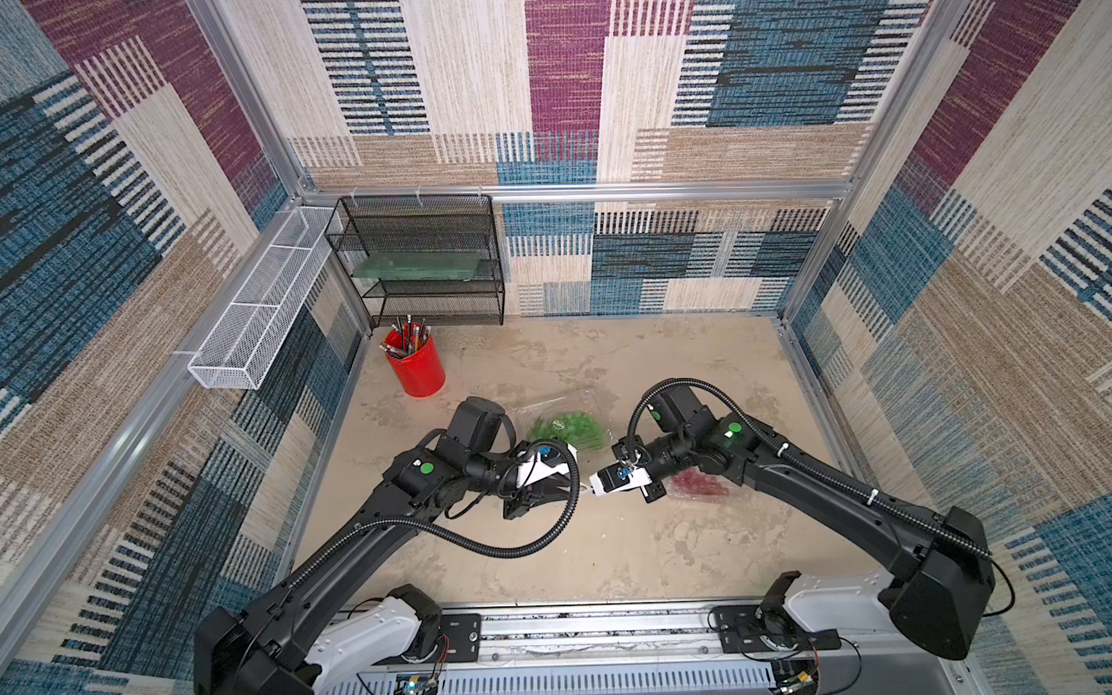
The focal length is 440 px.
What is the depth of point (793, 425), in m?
1.018
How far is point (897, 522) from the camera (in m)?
0.439
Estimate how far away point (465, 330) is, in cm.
121.4
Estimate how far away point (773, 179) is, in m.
0.963
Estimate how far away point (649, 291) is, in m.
1.222
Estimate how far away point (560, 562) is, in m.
0.831
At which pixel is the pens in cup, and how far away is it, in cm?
(408, 339), 101.1 cm
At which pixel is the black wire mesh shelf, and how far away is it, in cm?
(406, 256), 109.2 cm
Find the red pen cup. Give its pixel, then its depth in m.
(412, 354), 0.972 m
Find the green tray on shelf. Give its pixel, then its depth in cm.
(386, 266), 100.0 cm
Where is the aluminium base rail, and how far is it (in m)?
(668, 648), 0.741 m
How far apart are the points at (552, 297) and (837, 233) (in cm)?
71.3
